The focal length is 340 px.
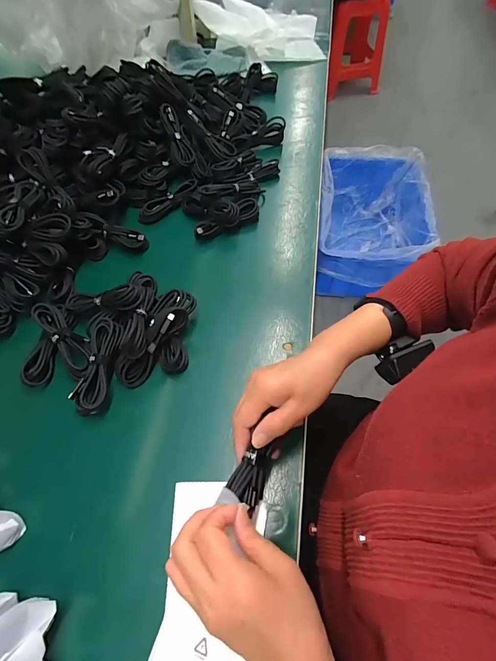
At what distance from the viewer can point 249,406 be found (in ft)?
1.05

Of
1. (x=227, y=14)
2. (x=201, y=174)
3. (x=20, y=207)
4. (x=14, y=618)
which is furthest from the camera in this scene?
(x=227, y=14)

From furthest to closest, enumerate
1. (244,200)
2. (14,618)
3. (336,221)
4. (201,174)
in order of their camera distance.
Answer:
(336,221) > (201,174) > (244,200) > (14,618)

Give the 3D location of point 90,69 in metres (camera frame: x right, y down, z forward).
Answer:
(-0.352, -0.585, 0.771)

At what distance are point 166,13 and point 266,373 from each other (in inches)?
33.99

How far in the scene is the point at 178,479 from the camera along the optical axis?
0.38 m

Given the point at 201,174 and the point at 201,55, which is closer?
the point at 201,174

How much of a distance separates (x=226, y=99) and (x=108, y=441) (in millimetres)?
647

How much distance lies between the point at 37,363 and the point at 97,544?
8.48 inches

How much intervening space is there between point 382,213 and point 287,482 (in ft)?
5.31

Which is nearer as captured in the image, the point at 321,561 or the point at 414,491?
the point at 414,491

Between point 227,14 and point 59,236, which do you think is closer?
point 59,236

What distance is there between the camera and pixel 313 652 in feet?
0.74

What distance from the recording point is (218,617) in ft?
0.75

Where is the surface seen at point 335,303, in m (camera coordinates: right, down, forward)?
(0.356, -0.110, 1.410)

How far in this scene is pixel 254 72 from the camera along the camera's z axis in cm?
74.7

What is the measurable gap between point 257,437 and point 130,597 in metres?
0.20

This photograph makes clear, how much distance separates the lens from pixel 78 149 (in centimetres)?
53.8

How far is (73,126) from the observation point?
0.52 m

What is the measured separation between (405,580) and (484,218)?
6.450ft

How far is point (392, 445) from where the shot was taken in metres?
0.23

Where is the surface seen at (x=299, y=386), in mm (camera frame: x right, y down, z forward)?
(47, 52, 317)

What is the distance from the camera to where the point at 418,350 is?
1.256 feet
